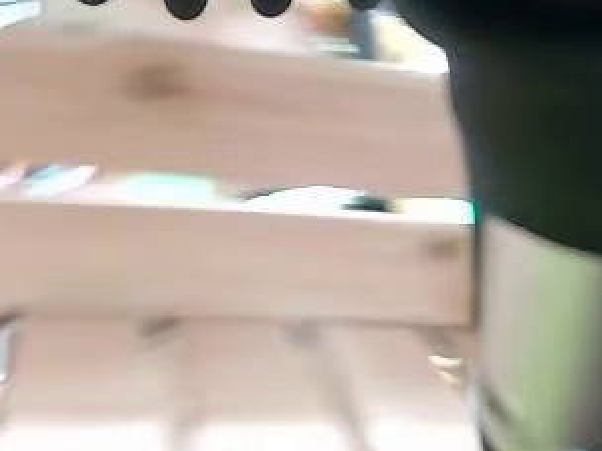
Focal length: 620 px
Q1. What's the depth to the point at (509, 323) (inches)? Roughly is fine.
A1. 4in

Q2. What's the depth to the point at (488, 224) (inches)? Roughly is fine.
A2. 3in

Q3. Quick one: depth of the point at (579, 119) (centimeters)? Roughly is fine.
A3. 6cm

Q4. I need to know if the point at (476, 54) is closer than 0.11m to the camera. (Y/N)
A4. Y

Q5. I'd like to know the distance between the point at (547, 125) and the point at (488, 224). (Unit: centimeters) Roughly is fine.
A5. 2cm

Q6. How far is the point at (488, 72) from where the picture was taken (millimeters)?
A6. 63mm

